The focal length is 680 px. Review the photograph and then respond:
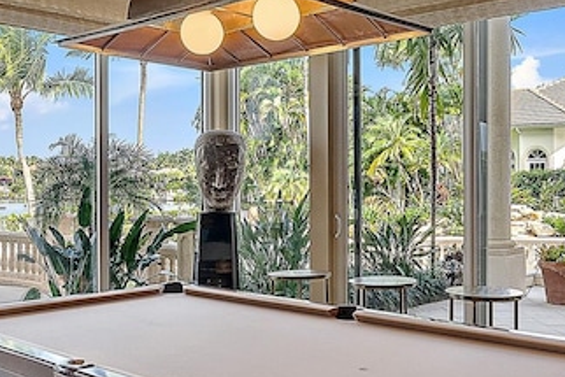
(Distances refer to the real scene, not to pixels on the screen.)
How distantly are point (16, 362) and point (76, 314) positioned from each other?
2.67 ft

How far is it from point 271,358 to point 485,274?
2667 millimetres

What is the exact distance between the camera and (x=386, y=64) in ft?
16.7

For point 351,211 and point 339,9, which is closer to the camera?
point 339,9

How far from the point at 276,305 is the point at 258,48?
1333 mm

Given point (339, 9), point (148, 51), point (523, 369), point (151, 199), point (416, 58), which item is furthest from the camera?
point (151, 199)

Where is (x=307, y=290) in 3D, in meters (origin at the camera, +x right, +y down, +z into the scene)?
(0.21, 0.83, 5.53)

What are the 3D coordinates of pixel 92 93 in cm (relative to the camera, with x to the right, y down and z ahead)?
(-152, -76, 556)

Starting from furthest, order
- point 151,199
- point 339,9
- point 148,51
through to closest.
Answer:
point 151,199, point 148,51, point 339,9

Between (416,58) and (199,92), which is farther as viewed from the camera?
(199,92)

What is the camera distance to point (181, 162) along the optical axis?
6.12 metres

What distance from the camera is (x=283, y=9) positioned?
8.69ft

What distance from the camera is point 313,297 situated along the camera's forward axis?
206 inches

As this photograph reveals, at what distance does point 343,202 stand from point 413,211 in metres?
0.56

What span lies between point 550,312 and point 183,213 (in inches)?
126

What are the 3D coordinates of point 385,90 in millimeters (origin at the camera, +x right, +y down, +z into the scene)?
(773, -736, 5120)

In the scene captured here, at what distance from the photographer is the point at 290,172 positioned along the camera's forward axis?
568 centimetres

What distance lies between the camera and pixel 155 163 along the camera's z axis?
234 inches

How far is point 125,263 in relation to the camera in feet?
18.2

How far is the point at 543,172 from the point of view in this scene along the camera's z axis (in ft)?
14.5

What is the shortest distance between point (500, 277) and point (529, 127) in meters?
1.02

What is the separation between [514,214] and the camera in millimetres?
4522
